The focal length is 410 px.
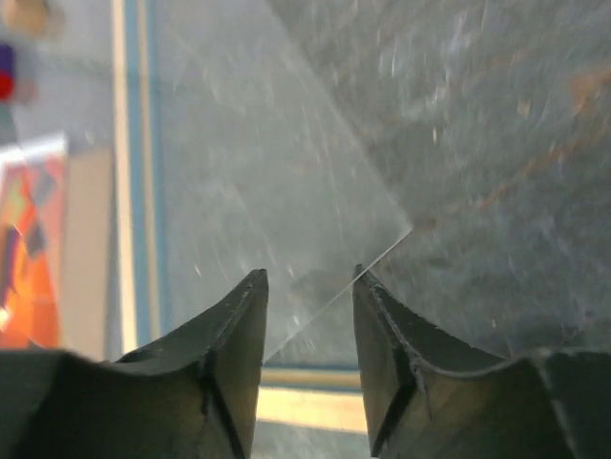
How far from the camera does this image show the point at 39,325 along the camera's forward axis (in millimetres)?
382

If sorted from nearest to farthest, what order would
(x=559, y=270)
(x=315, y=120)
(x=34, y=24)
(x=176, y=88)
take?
(x=559, y=270) → (x=315, y=120) → (x=176, y=88) → (x=34, y=24)

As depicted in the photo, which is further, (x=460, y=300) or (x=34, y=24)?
(x=34, y=24)

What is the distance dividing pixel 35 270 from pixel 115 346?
15.6 cm

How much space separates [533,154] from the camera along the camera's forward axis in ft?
0.467

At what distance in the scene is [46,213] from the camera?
38.4cm

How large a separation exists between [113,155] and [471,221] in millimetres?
271

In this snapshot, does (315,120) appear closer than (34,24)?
Yes

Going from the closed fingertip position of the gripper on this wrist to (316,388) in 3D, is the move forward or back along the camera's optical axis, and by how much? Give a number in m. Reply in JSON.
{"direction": "forward", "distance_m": 0.034}

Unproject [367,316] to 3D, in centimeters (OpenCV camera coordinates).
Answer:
(1.6, 2.2, 10.4)

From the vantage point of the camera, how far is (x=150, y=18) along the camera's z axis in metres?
0.301

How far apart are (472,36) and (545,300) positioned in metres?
0.102

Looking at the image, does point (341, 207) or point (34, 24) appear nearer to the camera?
point (341, 207)

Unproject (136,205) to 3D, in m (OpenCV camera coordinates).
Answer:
(-0.118, -0.017, 0.291)

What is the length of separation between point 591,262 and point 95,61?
0.380 metres

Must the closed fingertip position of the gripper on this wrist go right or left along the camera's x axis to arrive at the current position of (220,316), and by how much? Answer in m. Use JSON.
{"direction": "left", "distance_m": 0.022}

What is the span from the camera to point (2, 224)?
0.456 meters

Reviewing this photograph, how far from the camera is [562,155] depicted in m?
0.137

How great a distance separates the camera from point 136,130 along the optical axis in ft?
0.996

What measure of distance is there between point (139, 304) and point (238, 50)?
170 millimetres

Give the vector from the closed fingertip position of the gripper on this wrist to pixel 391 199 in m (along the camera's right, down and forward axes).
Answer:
(0.035, -0.030, 0.025)

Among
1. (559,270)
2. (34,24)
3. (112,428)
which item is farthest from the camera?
(34,24)

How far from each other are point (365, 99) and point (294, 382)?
134 mm

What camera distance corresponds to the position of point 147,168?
0.293 meters

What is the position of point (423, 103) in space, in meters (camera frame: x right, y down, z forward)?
(0.049, -0.052, 0.168)

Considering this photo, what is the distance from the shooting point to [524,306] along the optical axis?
0.141 meters

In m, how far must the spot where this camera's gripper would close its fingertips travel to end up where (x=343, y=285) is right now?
0.041
